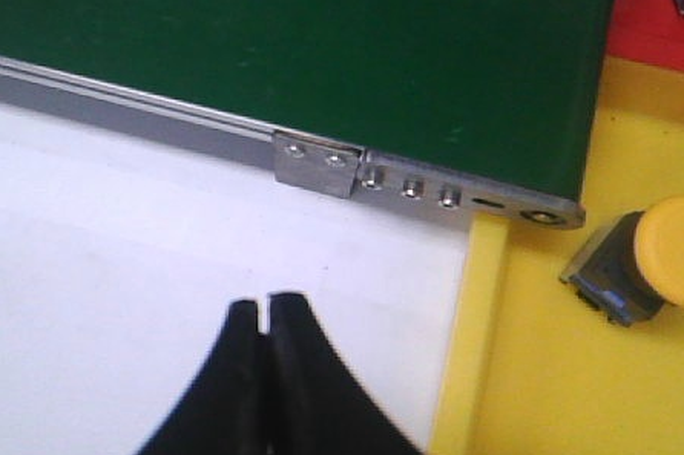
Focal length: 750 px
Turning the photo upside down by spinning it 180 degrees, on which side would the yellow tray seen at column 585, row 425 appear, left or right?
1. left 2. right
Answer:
1. left
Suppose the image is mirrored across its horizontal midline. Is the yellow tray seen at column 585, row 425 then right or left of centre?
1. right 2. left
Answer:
1. right
